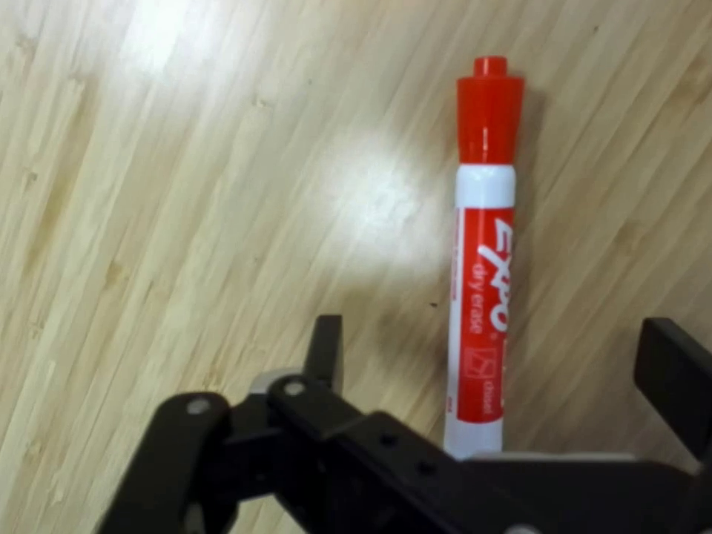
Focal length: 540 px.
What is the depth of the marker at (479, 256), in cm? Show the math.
Actual size: about 1.6 cm
Endpoints: (452, 256), (510, 258)
Size in pixels = sqrt((510 - 452)^2 + (258 - 256)^2) = 58 px
Depth = focal length * actual size / size in pixels = 540 * 1.6 / 58 = 14.9 cm
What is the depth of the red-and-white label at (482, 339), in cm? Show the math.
Actual size: about 6.3 cm
Endpoints: (479, 422), (487, 209)
Size in pixels = sqrt((487 - 479)^2 + (422 - 209)^2) = 213 px
Depth = focal length * actual size / size in pixels = 540 * 6.3 / 213 = 16.0 cm
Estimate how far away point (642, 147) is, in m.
0.153
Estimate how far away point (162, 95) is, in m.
0.169
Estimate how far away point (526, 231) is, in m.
0.163
